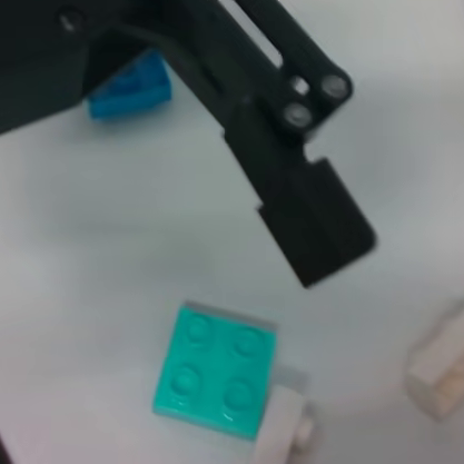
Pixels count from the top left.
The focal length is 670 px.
Do you know how wide the teal block at (213, 386) is? Answer: I'd estimate 3.1 cm.
How far does the camera sit from the teal block at (213, 386)? Answer: That's 19.8 cm.
